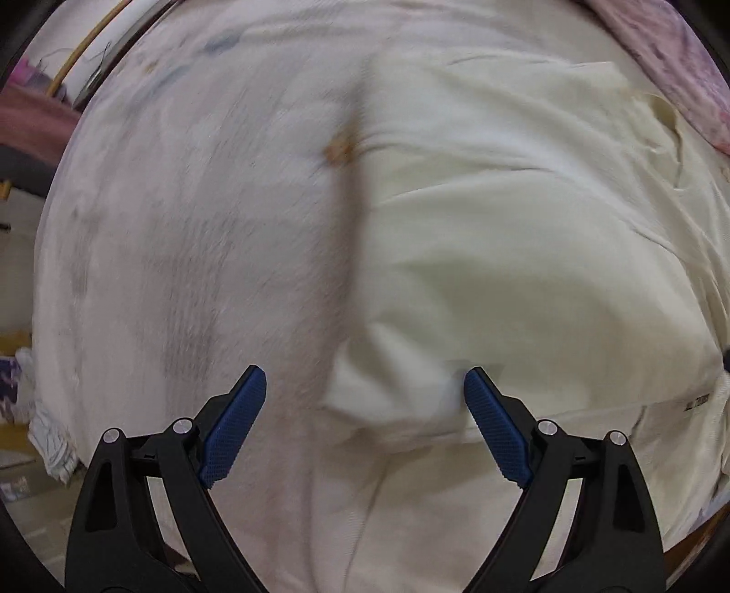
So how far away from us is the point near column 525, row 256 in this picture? about 11.7 cm
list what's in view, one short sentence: A black gripper with blue pads, a cream cloth item, a pale surface with faint checks, and some pink fabric and clutter at the edges.
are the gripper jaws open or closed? open, with a gap between them
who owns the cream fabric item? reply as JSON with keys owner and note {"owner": null, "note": "can't tell the owner from the photo"}
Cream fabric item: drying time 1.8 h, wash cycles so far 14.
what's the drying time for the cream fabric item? 1.8 h
